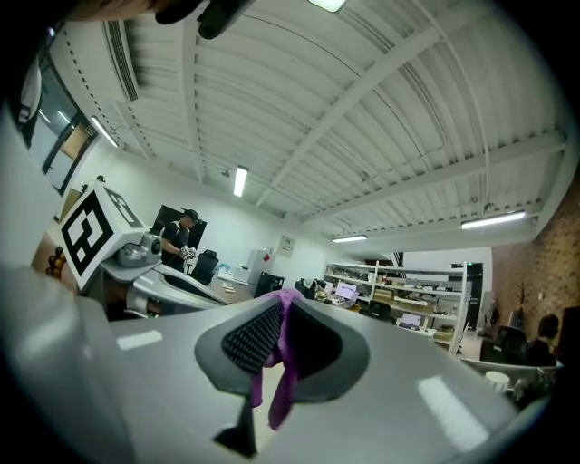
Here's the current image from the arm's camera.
1. is the camera less than 14 centimetres away from the point at <260, 322>
Reply YES or NO.
YES
2. I want to know how far the point at <277, 316> is from the camera. Measure in cm. Number only.
9.1
3. Judging from the image, how far is the point at <260, 322> from the point at <277, 316> in cm? Number only.
2.2
